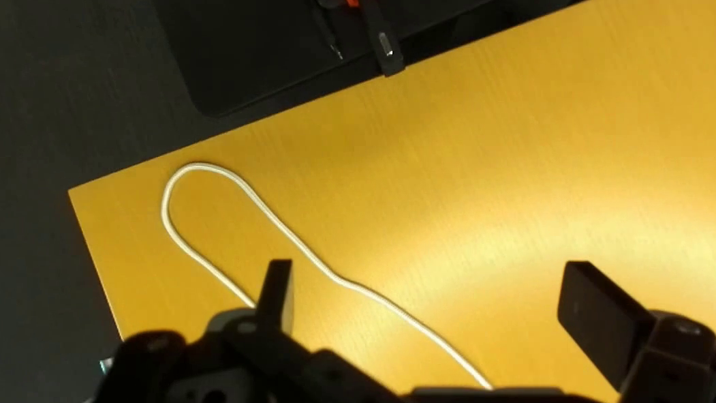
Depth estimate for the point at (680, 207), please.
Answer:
~17.5 inches
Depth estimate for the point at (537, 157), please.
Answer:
~17.8 inches
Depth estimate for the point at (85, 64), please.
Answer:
~53.0 inches
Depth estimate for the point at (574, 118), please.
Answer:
~17.5 inches
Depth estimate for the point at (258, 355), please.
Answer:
~4.1 inches
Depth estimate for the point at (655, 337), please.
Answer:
~4.5 inches
